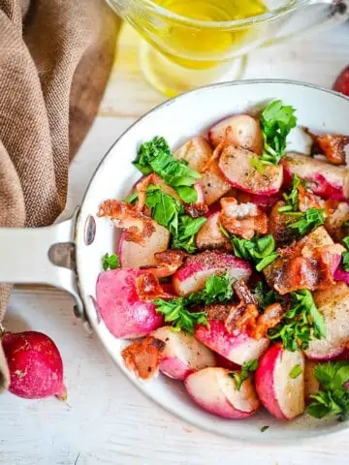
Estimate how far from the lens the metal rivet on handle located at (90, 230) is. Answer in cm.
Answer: 43.7 cm.
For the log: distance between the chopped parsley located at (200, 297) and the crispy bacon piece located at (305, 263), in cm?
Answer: 4.5 cm.
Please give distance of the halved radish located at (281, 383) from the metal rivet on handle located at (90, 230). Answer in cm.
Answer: 9.9 cm.
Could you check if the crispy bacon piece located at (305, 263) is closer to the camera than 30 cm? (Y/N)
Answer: N.
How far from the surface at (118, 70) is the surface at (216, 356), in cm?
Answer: 15.8 cm.
